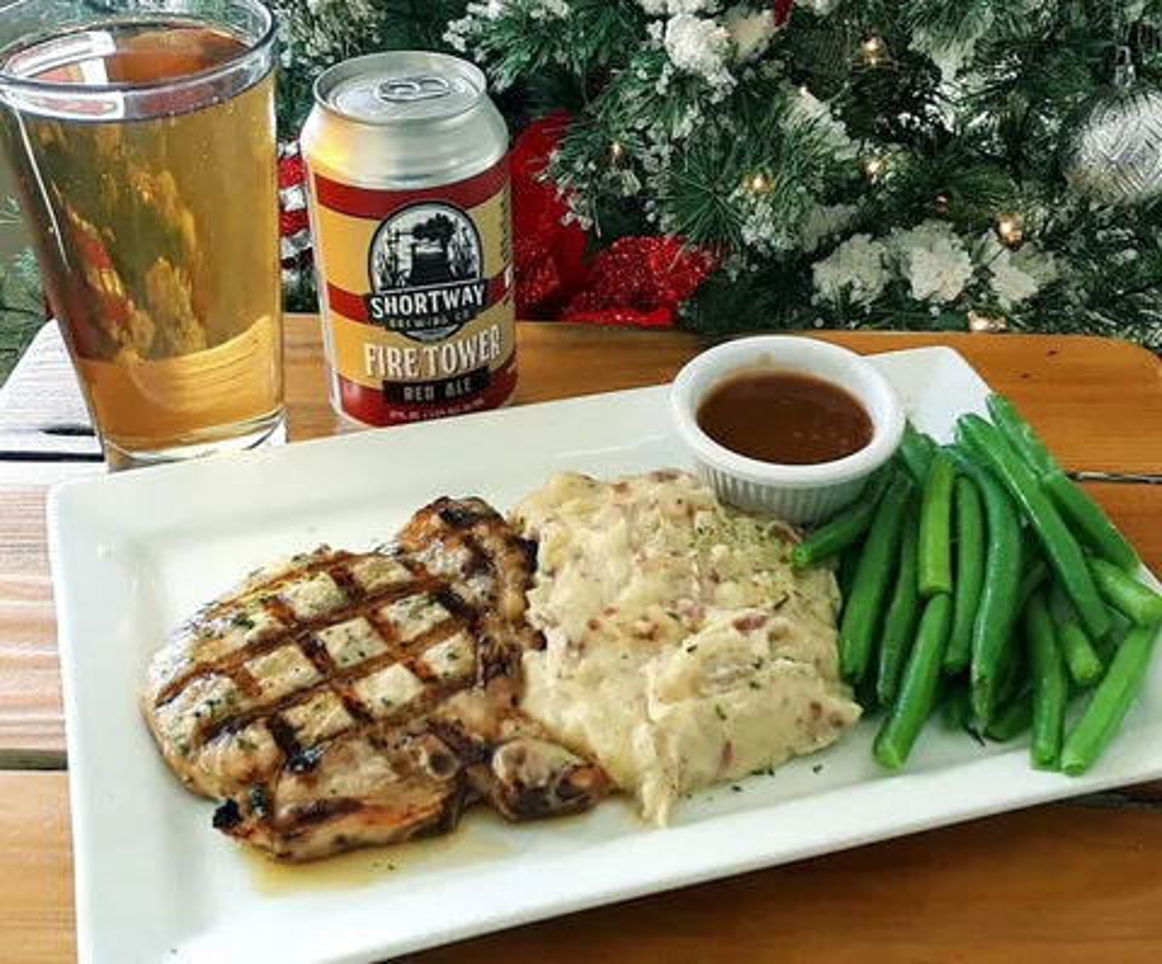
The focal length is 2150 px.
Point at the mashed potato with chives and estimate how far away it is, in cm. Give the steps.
Pixel: (676, 635)
Opposite edges: (533, 492), (795, 754)
Size in pixels = √((795 − 533)² + (754 − 492)²) = 371 px
True size ≈ 10.4 cm
Distance = focal length × true size / size in pixels = 2150 × 10.4 / 371 = 60.3 cm
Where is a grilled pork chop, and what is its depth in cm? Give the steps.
Pixel: (366, 693)
Opposite edges: (158, 737), (541, 640)
Size in pixels = √((541 − 158)² + (737 − 640)²) = 395 px
True size ≈ 10.9 cm
Distance = focal length × true size / size in pixels = 2150 × 10.9 / 395 = 59.3 cm
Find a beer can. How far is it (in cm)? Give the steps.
Pixel: (412, 236)
Opposite edges: (398, 52), (422, 420)
Size in pixels = √((422 − 398)² + (420 − 52)²) = 369 px
True size ≈ 11.8 cm
Distance = focal length × true size / size in pixels = 2150 × 11.8 / 369 = 68.8 cm
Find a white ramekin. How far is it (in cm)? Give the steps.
Pixel: (773, 478)
Opposite edges: (671, 403), (894, 449)
Size in pixels = √((894 − 671)² + (449 − 403)²) = 228 px
True size ≈ 7.0 cm
Distance = focal length × true size / size in pixels = 2150 × 7.0 / 228 = 66.0 cm
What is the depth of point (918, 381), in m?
0.731
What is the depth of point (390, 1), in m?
0.814
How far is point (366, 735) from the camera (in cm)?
58.7
